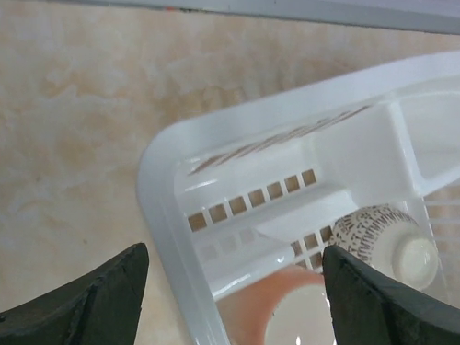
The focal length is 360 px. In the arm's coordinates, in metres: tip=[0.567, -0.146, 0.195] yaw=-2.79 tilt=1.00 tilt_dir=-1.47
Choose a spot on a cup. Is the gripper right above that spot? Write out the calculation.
Cup: at (289, 327)
Spot straight below the gripper: (167, 247)
Error right in the picture ≈ 0.064 m
Error up in the picture ≈ -0.052 m
Picture right, in the arm's axes = (cos(yaw), sin(yaw)) = (cos(-2.79), sin(-2.79)) = (-0.939, -0.344)
Picture up, in the arm's axes = (-sin(yaw), cos(yaw)) = (0.344, -0.939)
Move = error right · picture right + error up · picture up = 0.064 · (-0.939, -0.344) + (-0.052) · (0.344, -0.939) = (-0.078, 0.027) m
Target = tip + move = (0.567, -0.146) + (-0.078, 0.027) = (0.489, -0.119) m
Distance to move = √((-0.078)² + 0.027²) = 0.083 m
Lined up (within 0.02 m)? 0.083 ≥ 0.02, so no
